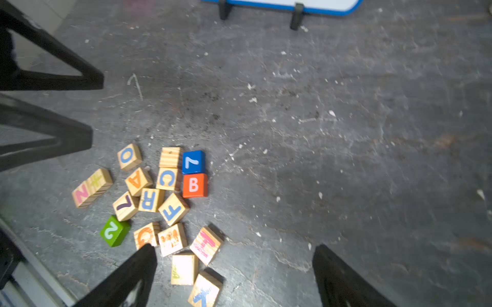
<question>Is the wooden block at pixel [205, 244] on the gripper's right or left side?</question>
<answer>Left, as far as I can tell.</answer>
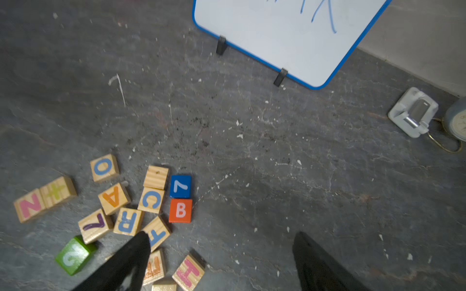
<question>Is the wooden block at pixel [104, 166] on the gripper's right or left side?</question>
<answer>Left, as far as I can tell.</answer>
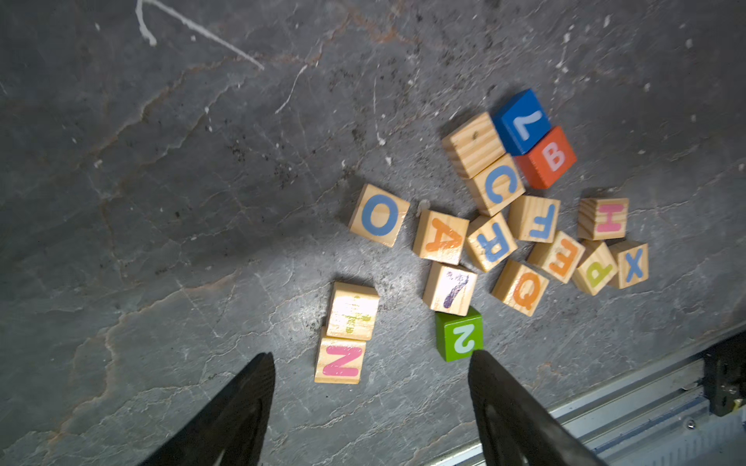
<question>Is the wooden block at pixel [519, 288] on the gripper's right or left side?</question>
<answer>Right, as far as I can tell.</answer>
